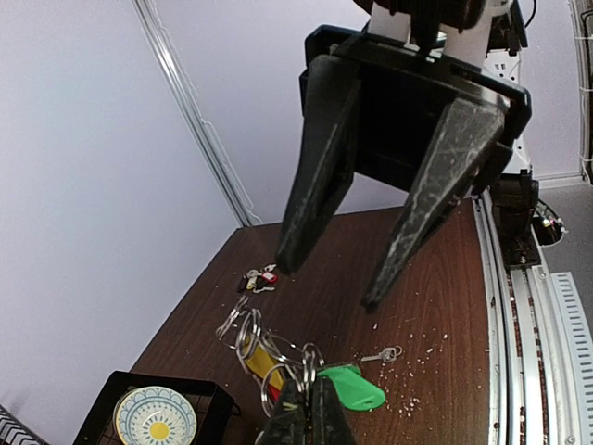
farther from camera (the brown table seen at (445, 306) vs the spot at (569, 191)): spot at (569, 191)
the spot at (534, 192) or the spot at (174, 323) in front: spot at (534, 192)
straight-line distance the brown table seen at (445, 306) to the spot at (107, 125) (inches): 31.8
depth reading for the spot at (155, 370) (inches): 22.2
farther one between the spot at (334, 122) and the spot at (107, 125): spot at (107, 125)
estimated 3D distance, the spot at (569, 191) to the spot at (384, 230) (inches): 18.2
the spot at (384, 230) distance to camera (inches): 27.5
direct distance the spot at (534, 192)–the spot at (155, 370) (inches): 31.3
